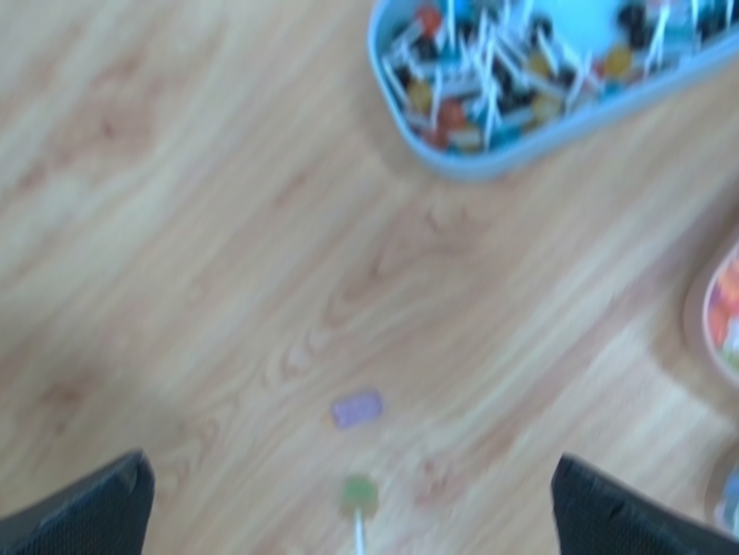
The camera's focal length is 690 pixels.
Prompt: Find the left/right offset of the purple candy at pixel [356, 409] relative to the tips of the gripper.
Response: right by 0.1 cm

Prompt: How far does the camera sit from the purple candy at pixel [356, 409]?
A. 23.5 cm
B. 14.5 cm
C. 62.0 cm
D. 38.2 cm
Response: D.

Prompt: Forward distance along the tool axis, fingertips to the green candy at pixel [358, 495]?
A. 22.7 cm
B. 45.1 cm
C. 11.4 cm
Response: C.

